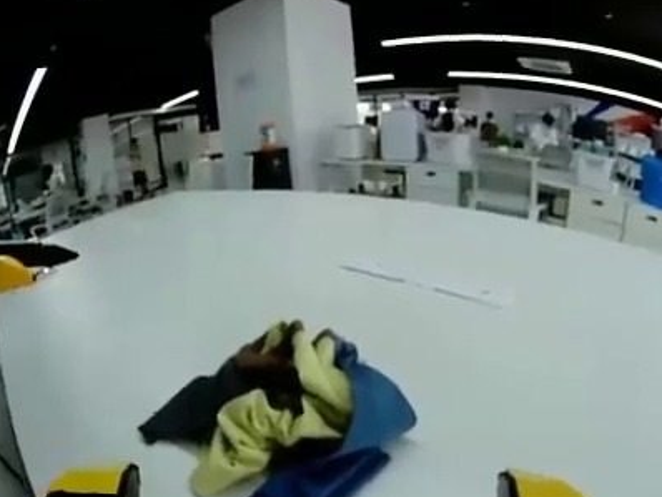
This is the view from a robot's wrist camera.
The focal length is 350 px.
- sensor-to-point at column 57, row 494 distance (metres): 0.06
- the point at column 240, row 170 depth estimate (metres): 3.30
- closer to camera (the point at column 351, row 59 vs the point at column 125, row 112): point at column 351, row 59
